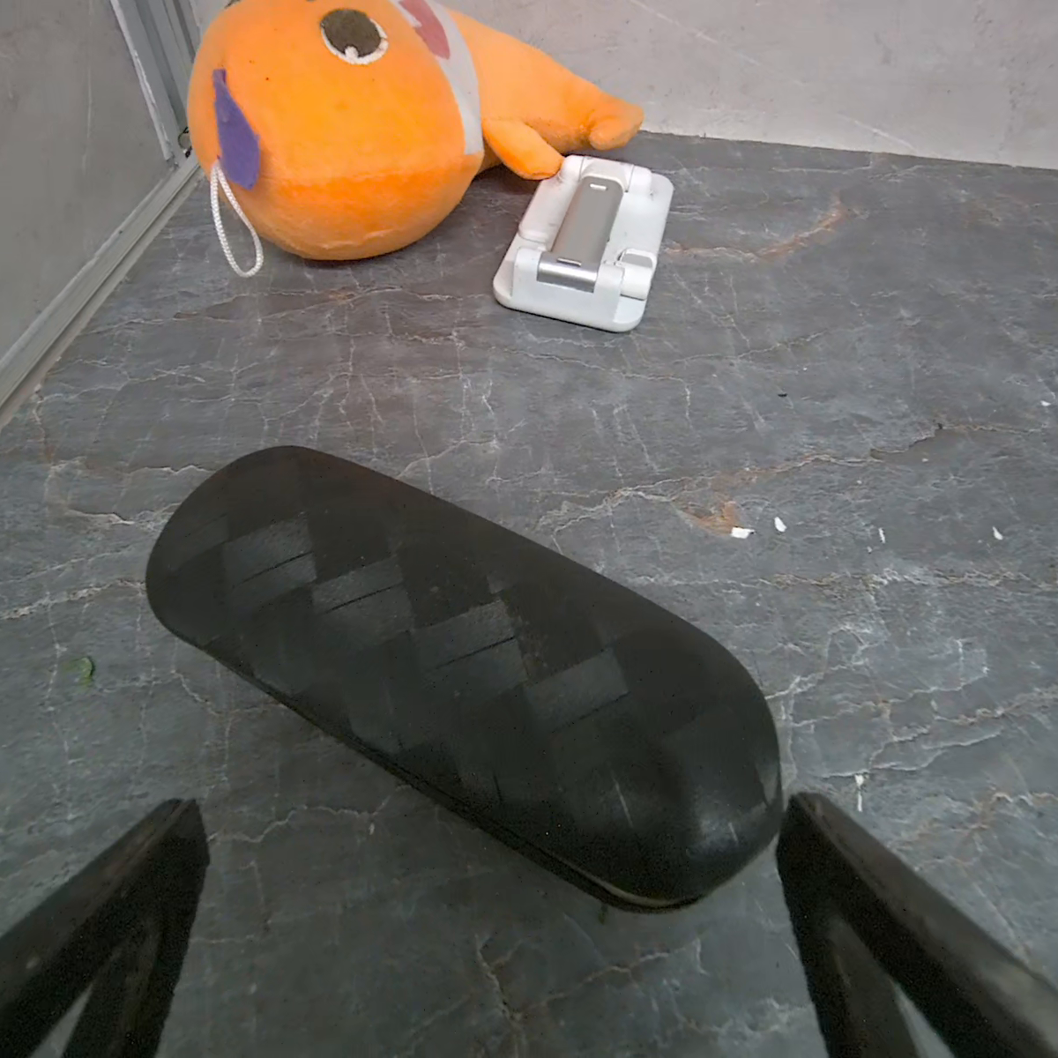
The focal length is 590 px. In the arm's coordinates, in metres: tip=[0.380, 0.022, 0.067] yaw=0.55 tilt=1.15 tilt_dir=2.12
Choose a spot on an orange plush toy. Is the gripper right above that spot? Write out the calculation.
Orange plush toy: pixel (341, 138)
Where the gripper would land: (489, 894)
Error right in the picture ≈ -0.052 m
Error up in the picture ≈ 0.201 m
Picture right, in the arm's axes = (cos(yaw), sin(yaw)) = (cos(0.55), sin(0.55)) = (0.853, 0.523)
Picture up, in the arm's axes = (-sin(yaw), cos(yaw)) = (-0.523, 0.853)
Move = error right × picture right + error up × picture up = -0.052 × (0.853, 0.523) + 0.201 × (-0.523, 0.853) = (-0.149, 0.144) m
Goal = tip + move = (0.380, 0.022) + (-0.149, 0.144) = (0.231, 0.166) m
Length of the move = √((-0.149)² + 0.144²) = 0.207 m
Lined up (within 0.02 m)? 0.207 ≥ 0.02, so no
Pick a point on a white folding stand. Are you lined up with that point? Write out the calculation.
White folding stand: pixel (583, 243)
Where the gripper would land: (489, 894)
Error right in the picture ≈ 0.039 m
Error up in the picture ≈ 0.211 m
Picture right, in the arm's axes = (cos(yaw), sin(yaw)) = (cos(0.55), sin(0.55)) = (0.853, 0.523)
Picture up, in the arm's axes = (-sin(yaw), cos(yaw)) = (-0.523, 0.853)
Move = error right × picture right + error up × picture up = 0.039 × (0.853, 0.523) + 0.211 × (-0.523, 0.853) = (-0.077, 0.200) m
Goal = tip + move = (0.380, 0.022) + (-0.077, 0.200) = (0.303, 0.222) m
Length of the move = √((-0.077)² + 0.200²) = 0.214 m
Lined up (within 0.02 m)? 0.214 ≥ 0.02, so no
